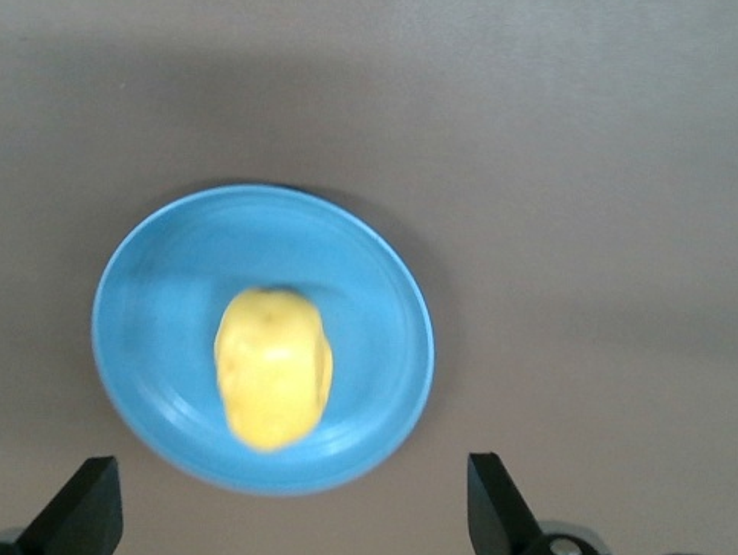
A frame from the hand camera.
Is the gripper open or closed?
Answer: The gripper is open, with a wide gap between its two fingers.
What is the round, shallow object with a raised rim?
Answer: A blue plate
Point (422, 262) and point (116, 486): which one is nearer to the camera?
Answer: point (116, 486)
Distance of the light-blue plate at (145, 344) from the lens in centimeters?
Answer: 35.8
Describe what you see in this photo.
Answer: A yellow, potato-like object sits on a round blue plate, which rests on a plain grayish-brown surface. Two dark gripper fingers reach in from the bottom edge, and the rest of the surface is empty.
